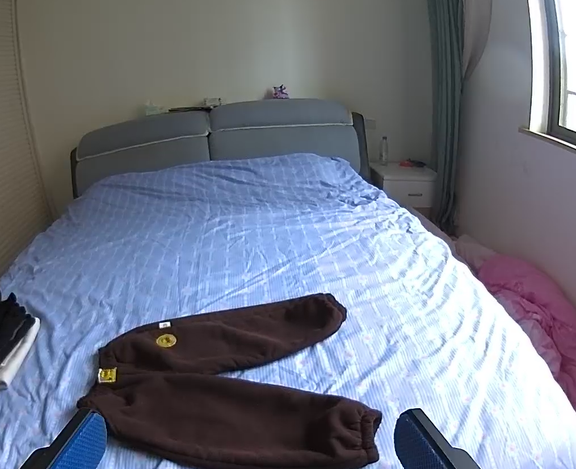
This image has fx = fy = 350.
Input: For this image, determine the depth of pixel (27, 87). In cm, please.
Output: approx. 193.3 centimetres
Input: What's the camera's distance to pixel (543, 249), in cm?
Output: approx. 143.5 centimetres
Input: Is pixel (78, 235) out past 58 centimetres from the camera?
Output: yes
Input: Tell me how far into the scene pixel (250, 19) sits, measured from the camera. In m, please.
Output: approx. 2.039 metres
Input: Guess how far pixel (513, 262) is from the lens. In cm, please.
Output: approx. 155.3 centimetres
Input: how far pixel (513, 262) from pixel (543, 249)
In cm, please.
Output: approx. 18.8 centimetres
